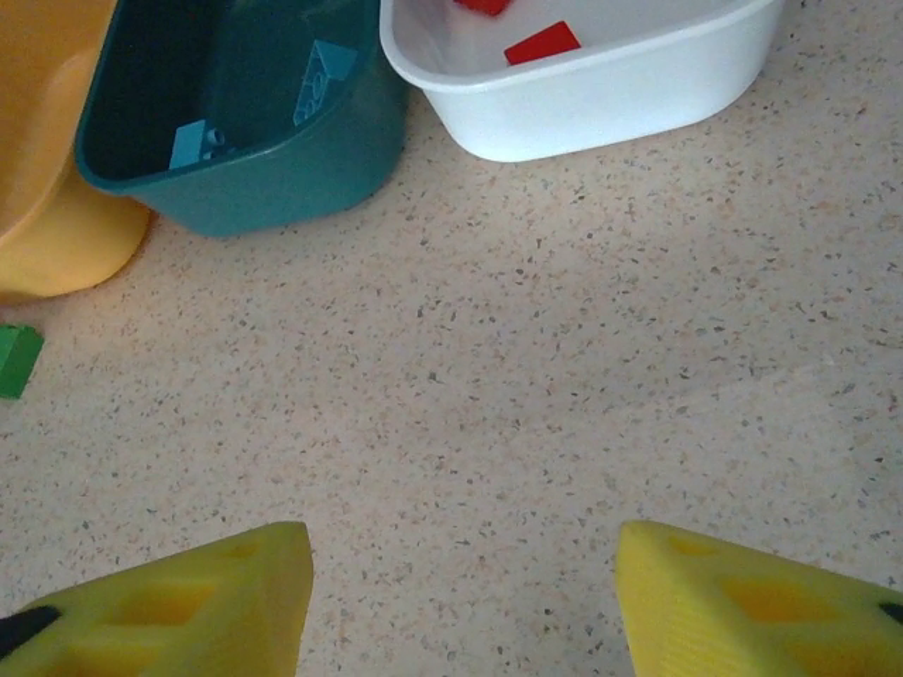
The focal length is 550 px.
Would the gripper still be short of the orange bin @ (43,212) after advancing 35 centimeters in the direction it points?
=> no
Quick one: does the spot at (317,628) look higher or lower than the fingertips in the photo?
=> lower
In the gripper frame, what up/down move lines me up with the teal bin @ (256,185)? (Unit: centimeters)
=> 2.7 centimeters up
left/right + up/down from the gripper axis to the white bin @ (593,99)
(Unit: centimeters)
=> 5.1 centimeters right, then 6.3 centimeters up
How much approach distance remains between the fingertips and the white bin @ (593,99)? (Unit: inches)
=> 6.4 inches
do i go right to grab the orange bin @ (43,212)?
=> no
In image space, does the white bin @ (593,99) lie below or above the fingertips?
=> above
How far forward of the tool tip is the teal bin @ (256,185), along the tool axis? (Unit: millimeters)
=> 183 millimeters
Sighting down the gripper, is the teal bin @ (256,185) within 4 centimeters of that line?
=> no
